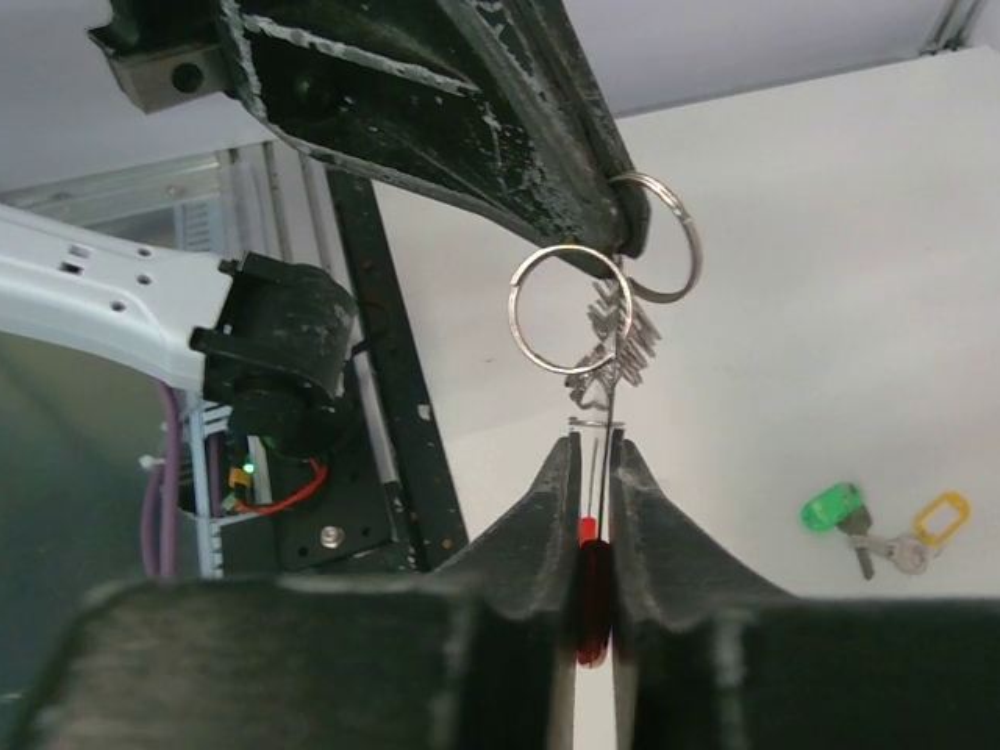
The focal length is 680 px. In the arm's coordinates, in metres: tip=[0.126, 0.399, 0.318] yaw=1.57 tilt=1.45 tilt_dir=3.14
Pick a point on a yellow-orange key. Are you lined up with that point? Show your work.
Yellow-orange key: pixel (944, 516)
Going straight down, the gripper lands at: (584, 670)
Offset right in the picture ≈ 0.253 m
Offset up in the picture ≈ 0.100 m
Picture right, in the arm's axes = (cos(yaw), sin(yaw)) = (cos(1.57), sin(1.57)) = (0.001, 1.000)
Picture up, in the arm's axes = (-sin(yaw), cos(yaw)) = (-1.000, 0.001)
Move = offset right * picture right + offset up * picture up = 0.253 * (0.001, 1.000) + 0.100 * (-1.000, 0.001) = (-0.100, 0.253) m
Target = tip + move = (0.126, 0.399) + (-0.100, 0.253) = (0.026, 0.652) m
Length of the move = sqrt((-0.100)^2 + 0.253^2) = 0.272 m
Lined up (within 0.02 m)? 0.272 >= 0.02, so no
